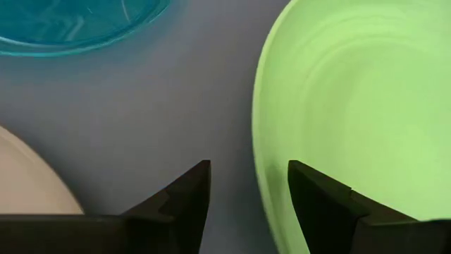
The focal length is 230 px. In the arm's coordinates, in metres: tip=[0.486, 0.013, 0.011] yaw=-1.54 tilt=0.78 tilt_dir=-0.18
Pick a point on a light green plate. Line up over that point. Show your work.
Light green plate: at (351, 116)
Spot straight below the gripper: (239, 176)
Gap right in the picture ≈ 0.071 m
Gap up in the picture ≈ 0.038 m
Picture right, in the arm's axes = (cos(yaw), sin(yaw)) = (cos(-1.54), sin(-1.54)) = (0.031, -1.000)
Picture up, in the arm's axes = (-sin(yaw), cos(yaw)) = (1.000, 0.031)
Move = gap right × picture right + gap up × picture up = 0.071 × (0.031, -1.000) + 0.038 × (1.000, 0.031) = (0.040, -0.070) m
Goal = tip + move = (0.486, 0.013) + (0.040, -0.070) = (0.526, -0.057) m
Distance to move = √(0.040² + (-0.070)²) = 0.081 m
Already lined up (within 0.02 m)? 0.081 ≥ 0.02, so no
